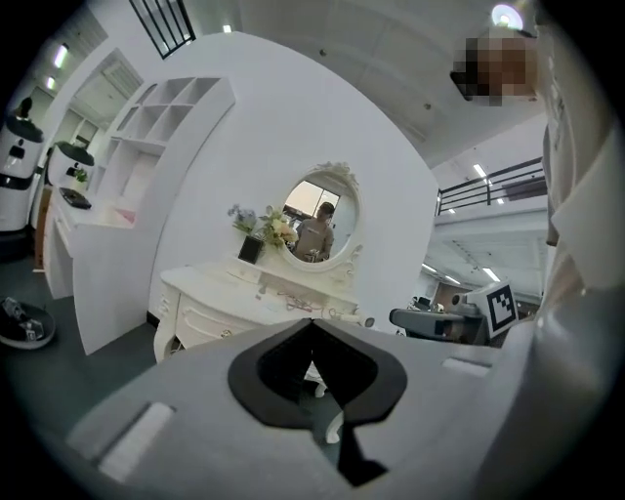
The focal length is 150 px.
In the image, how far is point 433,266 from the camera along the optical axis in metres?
4.75

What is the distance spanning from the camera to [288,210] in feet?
2.85

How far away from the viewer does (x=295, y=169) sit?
865 mm

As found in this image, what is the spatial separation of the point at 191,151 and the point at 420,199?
177.5 centimetres

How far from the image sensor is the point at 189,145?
693 mm

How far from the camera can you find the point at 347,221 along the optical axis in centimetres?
93.9

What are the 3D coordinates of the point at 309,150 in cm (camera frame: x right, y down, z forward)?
(-2.6, -65.6, 87.4)

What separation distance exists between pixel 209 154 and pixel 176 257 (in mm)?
749

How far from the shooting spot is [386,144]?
962 millimetres

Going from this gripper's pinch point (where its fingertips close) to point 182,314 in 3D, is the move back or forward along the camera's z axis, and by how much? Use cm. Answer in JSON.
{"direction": "forward", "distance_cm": 27.6}

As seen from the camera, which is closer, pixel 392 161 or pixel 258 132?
pixel 258 132

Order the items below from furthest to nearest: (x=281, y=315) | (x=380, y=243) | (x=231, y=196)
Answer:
(x=380, y=243), (x=231, y=196), (x=281, y=315)

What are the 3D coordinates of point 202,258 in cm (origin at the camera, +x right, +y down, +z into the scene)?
(-70.5, 5.8, 81.3)

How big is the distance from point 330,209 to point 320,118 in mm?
722

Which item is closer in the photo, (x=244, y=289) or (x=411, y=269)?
(x=244, y=289)

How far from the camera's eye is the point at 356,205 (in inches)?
36.47

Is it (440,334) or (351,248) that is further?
(351,248)

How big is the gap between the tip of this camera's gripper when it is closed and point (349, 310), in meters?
0.76

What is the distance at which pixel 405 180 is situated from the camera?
1.00 meters

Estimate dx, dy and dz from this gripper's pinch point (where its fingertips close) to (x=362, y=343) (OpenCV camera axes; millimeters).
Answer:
(17, -6, -45)

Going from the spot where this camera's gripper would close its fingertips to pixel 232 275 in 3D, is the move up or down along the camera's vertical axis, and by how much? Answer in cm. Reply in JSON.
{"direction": "down", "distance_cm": 8.1}

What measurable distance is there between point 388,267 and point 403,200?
1.725ft

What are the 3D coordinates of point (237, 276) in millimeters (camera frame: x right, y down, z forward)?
(-376, 139, 685)

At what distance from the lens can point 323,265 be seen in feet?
2.89

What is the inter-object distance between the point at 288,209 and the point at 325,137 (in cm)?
59.7

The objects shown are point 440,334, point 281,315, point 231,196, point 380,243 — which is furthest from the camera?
point 380,243

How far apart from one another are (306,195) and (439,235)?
137.24 inches
